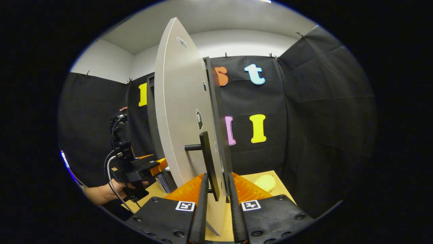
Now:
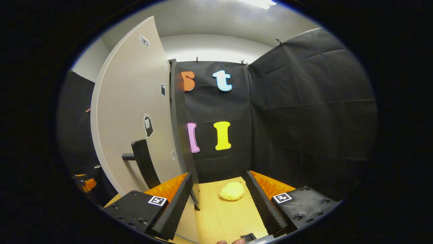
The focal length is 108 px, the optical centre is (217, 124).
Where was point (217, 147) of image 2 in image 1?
[253, 140]
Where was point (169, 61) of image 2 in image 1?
[204, 59]
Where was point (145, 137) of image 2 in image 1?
[199, 130]
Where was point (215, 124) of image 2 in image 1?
[251, 117]
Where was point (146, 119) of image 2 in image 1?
[198, 114]
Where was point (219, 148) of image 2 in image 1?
[254, 141]
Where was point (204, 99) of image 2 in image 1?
[239, 93]
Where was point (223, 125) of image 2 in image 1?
[259, 118]
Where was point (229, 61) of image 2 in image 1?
[257, 55]
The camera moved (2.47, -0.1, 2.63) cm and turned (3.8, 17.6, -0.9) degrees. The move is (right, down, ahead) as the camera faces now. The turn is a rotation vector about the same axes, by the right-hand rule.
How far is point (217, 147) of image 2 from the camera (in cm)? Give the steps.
In image 1: (253, 140)
Lens distortion: small
Without the rotation = (253, 140) rotated by (-3.8, -17.6, 0.9) degrees = (218, 147)
Disparity in x = 218 - 217 = 1 px, too small to triangulate
Estimated depth ~ 89.4 cm
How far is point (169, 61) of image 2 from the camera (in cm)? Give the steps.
In image 1: (204, 59)
Lens distortion: too large to triangulate
Estimated depth ~ 34.9 cm
